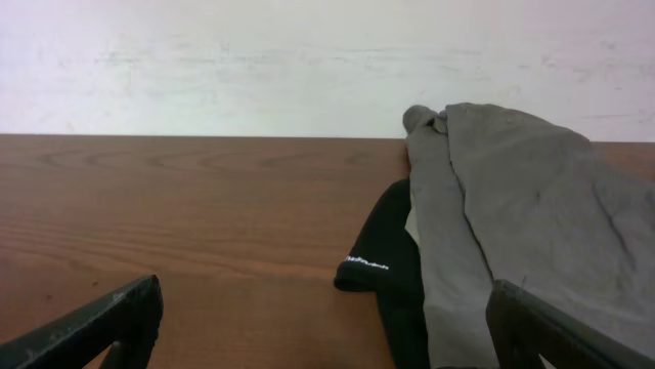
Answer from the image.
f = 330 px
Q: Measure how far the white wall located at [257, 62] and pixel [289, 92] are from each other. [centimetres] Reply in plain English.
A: Roughly 7.3 centimetres.
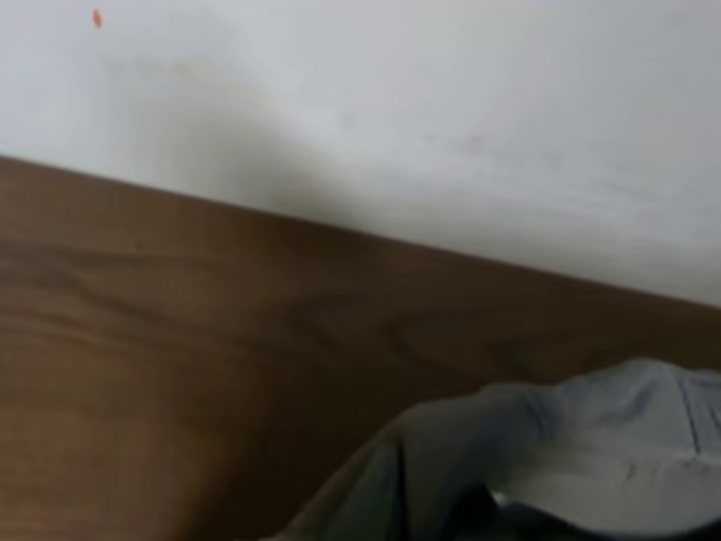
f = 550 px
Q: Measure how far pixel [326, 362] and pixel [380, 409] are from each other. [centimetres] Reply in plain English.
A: Roughly 6.1 centimetres.
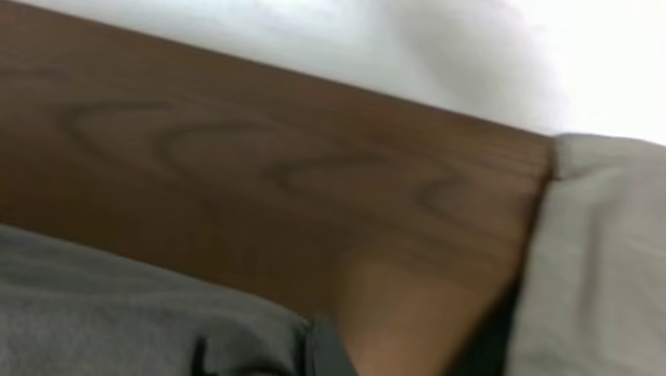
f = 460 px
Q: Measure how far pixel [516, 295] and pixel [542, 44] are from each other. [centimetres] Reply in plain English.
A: Roughly 19.9 centimetres.
